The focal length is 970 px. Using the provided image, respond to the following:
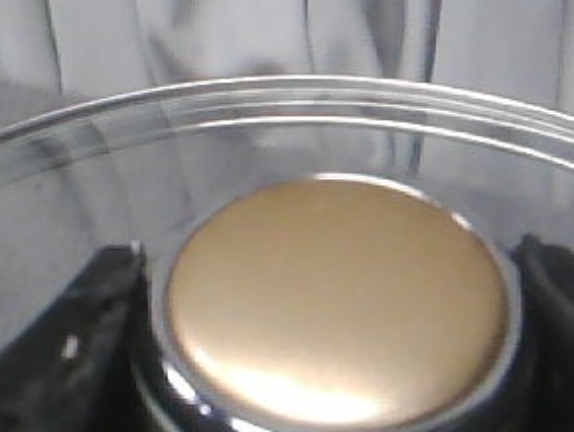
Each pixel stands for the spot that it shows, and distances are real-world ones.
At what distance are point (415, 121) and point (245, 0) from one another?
34.5 centimetres

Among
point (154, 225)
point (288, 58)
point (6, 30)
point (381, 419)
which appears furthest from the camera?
point (6, 30)

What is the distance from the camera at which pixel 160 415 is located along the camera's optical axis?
9.7cm

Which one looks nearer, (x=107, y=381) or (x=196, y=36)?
(x=107, y=381)

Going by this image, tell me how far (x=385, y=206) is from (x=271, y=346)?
0.024 metres

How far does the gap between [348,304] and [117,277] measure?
2.4cm

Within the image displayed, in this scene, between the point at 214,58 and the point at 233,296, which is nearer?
the point at 233,296

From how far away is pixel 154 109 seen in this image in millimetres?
225

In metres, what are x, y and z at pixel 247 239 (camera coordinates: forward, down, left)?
(0.110, 0.003, 0.004)

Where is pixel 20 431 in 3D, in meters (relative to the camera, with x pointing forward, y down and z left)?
(0.075, 0.015, 0.019)

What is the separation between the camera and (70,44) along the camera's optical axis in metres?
0.592

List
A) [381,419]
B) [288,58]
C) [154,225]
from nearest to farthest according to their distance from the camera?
1. [381,419]
2. [154,225]
3. [288,58]

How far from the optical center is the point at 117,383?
99 millimetres

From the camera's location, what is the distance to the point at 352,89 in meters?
0.227

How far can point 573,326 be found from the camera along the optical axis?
94 millimetres

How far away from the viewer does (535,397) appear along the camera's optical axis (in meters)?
0.106

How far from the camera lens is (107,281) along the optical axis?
4.06 inches

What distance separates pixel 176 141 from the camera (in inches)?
8.81

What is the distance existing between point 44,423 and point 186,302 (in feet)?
0.087

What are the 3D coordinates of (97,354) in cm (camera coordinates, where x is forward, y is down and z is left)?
(9.2, 1.2, 1.7)

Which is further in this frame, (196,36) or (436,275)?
(196,36)

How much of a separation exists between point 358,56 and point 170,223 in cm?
34.8
